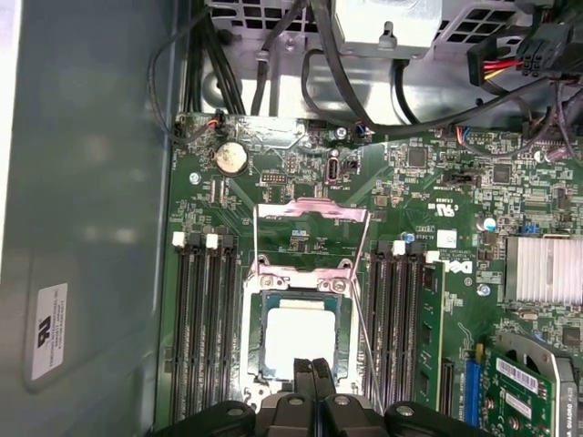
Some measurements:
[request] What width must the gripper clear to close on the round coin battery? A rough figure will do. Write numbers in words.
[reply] Two centimetres.
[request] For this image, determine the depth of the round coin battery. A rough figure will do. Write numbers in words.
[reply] Twenty-three centimetres.
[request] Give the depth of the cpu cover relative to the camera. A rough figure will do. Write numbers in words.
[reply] Twenty-four centimetres.
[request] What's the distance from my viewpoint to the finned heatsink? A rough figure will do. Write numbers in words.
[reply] Twenty-three centimetres.
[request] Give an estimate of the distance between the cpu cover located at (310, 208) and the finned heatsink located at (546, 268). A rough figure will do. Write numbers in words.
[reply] Sixteen centimetres.
